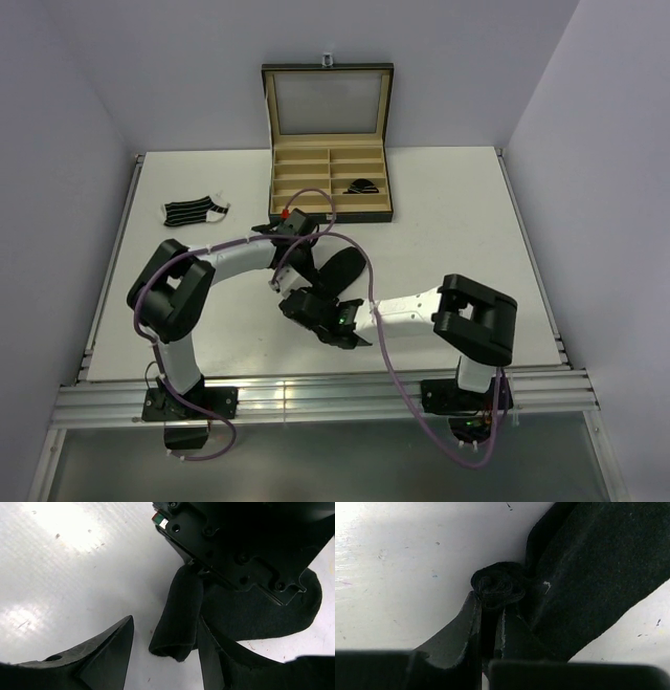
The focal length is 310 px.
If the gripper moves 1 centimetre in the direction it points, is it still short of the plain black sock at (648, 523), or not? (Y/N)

Y

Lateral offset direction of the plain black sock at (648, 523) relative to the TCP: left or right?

right

